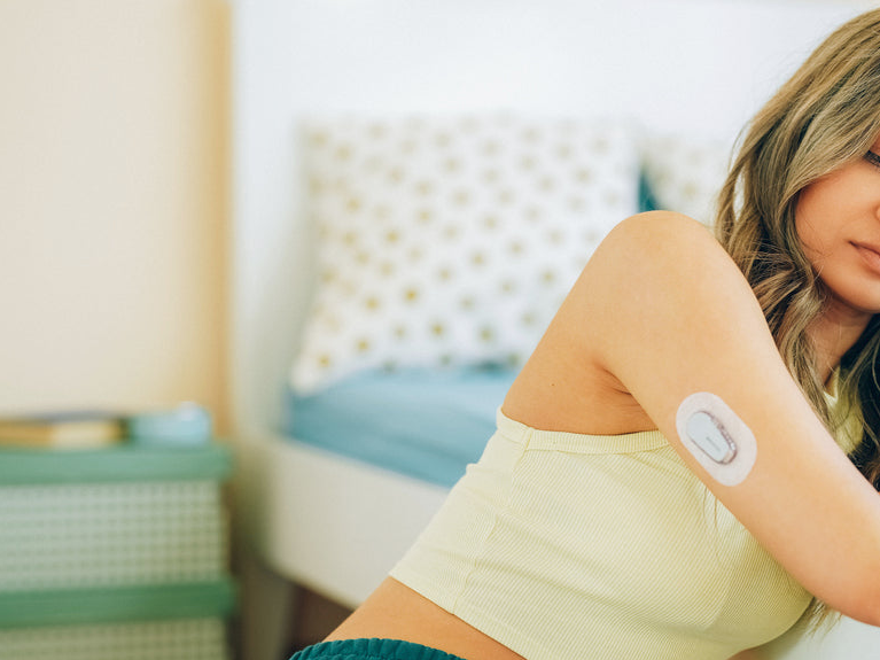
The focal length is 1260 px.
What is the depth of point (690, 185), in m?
2.404
